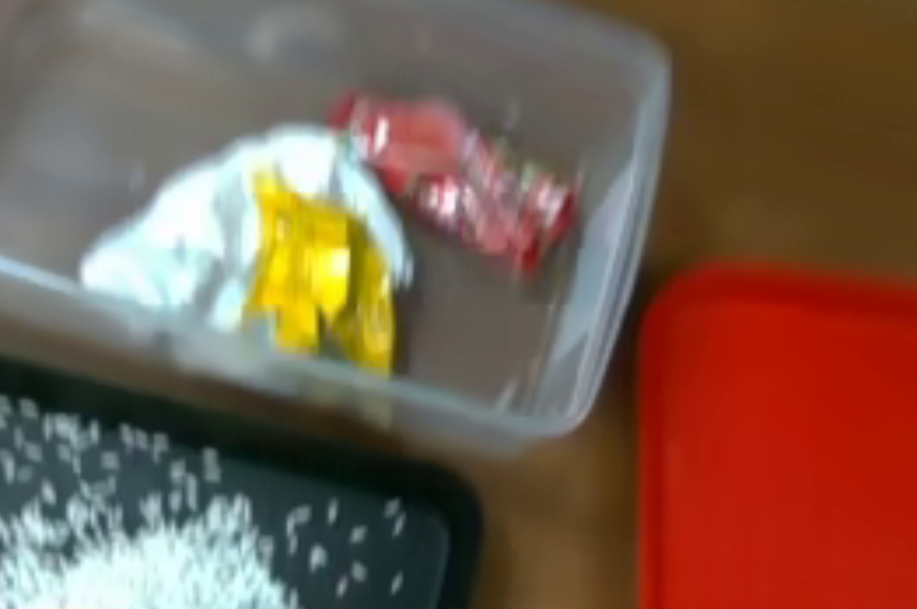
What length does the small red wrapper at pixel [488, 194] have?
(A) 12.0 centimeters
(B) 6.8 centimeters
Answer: A
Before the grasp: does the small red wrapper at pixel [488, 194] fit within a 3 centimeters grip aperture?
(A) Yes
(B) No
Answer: B
